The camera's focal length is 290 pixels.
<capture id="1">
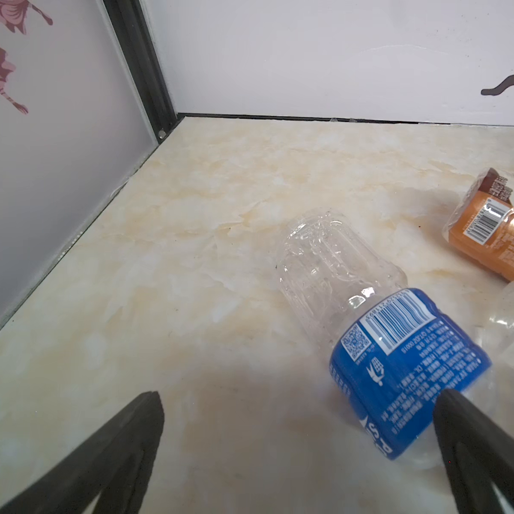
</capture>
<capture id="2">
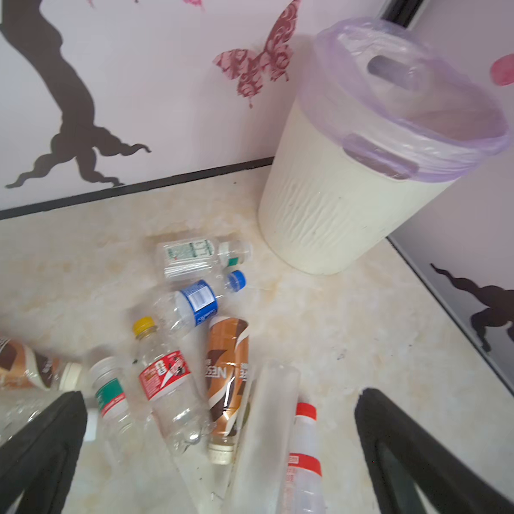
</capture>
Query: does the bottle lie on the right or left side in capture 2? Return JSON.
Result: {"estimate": "left"}
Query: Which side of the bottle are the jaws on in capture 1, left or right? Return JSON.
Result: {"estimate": "left"}
